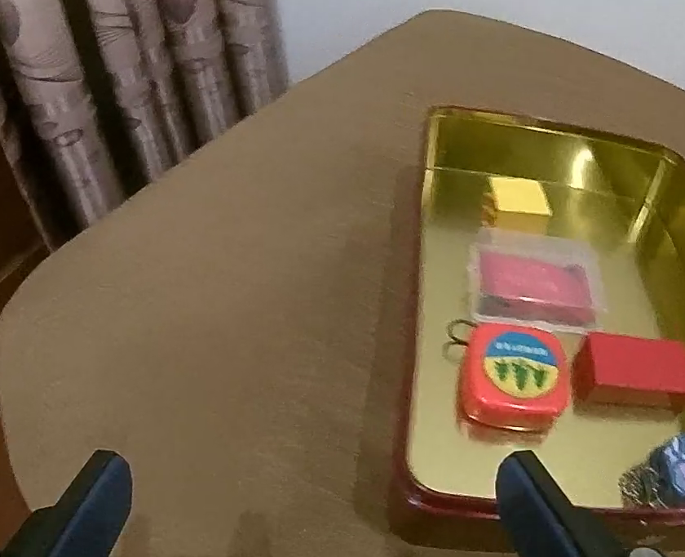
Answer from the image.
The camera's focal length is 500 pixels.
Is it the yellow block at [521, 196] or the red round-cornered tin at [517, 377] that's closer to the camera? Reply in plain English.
The red round-cornered tin, by the look of it.
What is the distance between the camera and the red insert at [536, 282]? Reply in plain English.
Maybe 23.9 centimeters.
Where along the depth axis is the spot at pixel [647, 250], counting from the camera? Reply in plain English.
The camera is 27.5 centimeters from the spot at pixel [647, 250].
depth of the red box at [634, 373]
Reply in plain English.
Around 19.6 centimeters.
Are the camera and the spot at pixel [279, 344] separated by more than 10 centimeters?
yes
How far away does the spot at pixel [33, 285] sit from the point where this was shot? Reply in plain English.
Somewhere near 26.9 centimeters.
